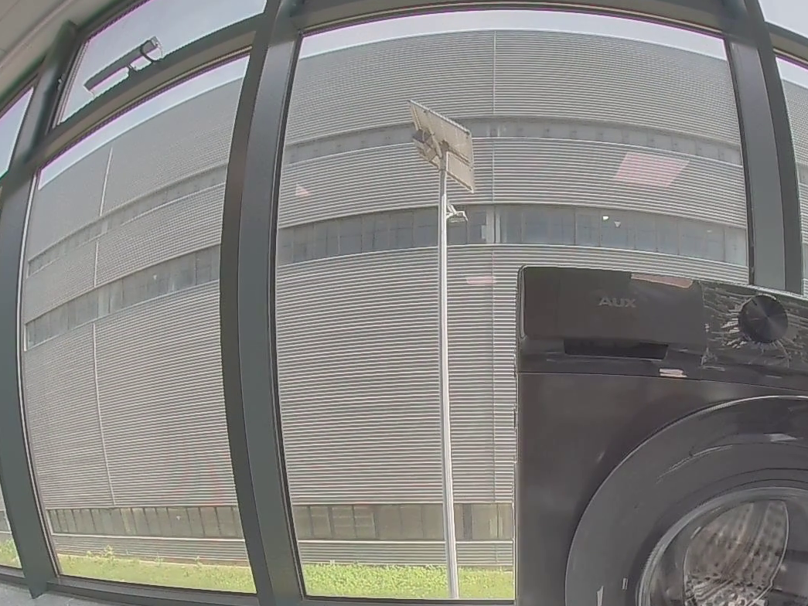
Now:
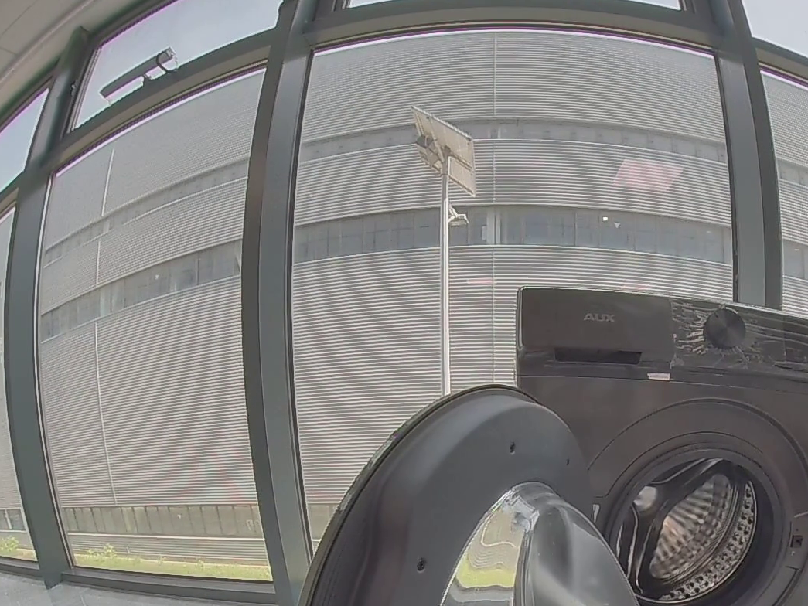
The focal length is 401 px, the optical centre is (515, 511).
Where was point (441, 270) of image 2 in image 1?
[439, 267]
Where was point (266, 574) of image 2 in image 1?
[251, 586]
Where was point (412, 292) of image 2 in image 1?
[409, 292]
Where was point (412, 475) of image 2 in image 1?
moved
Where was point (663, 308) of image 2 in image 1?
[692, 293]
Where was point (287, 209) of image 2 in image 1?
[270, 202]
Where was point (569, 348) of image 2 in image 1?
[581, 340]
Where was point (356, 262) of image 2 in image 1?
[345, 254]
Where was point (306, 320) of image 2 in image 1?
[302, 320]
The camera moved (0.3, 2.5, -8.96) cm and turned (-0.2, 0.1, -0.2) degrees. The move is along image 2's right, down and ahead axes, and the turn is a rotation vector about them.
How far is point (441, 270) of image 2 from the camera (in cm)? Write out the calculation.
Match in image 1: (439, 267)
Lens distortion: too large to triangulate
Depth ≈ 105.6 cm
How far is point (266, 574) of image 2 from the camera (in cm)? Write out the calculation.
Match in image 1: (251, 586)
Lens distortion: too large to triangulate
Depth ≈ 133.5 cm
